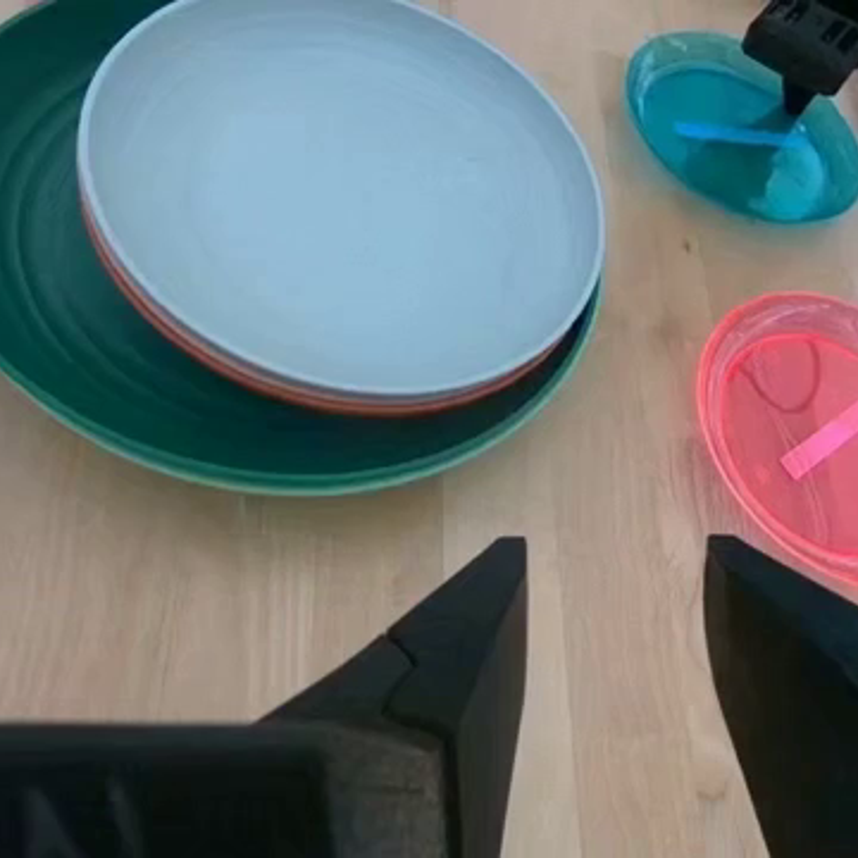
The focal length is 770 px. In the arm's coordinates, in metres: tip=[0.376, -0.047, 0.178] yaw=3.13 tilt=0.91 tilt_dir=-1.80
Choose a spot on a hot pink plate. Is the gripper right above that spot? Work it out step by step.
Hot pink plate: at (837, 442)
Where the gripper would land: (427, 746)
Error right in the picture ≈ 0.186 m
Error up in the picture ≈ 0.144 m
Picture right, in the arm's axes = (cos(yaw), sin(yaw)) = (cos(3.13), sin(3.13)) = (-1.000, 0.012)
Picture up, in the arm's axes = (-sin(yaw), cos(yaw)) = (-0.012, -1.000)
Move = error right · picture right + error up · picture up = 0.186 · (-1.000, 0.012) + 0.144 · (-0.012, -1.000) = (-0.188, -0.142) m
Target = tip + move = (0.376, -0.047) + (-0.188, -0.142) = (0.188, -0.189) m
Length of the move = √((-0.188)² + (-0.142)²) = 0.236 m
Lined up (within 0.02 m)? 0.236 ≥ 0.02, so no
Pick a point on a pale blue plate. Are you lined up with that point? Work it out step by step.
Pale blue plate: at (339, 194)
Where the gripper would land: (427, 746)
Error right in the picture ≈ -0.056 m
Error up in the picture ≈ 0.194 m
Picture right, in the arm's axes = (cos(yaw), sin(yaw)) = (cos(3.13), sin(3.13)) = (-1.000, 0.012)
Picture up, in the arm's axes = (-sin(yaw), cos(yaw)) = (-0.012, -1.000)
Move = error right · picture right + error up · picture up = -0.056 · (-1.000, 0.012) + 0.194 · (-0.012, -1.000) = (0.054, -0.195) m
Target = tip + move = (0.376, -0.047) + (0.054, -0.195) = (0.430, -0.242) m
Length of the move = √(0.054² + (-0.195)²) = 0.202 m
Lined up (within 0.02 m)? 0.202 ≥ 0.02, so no
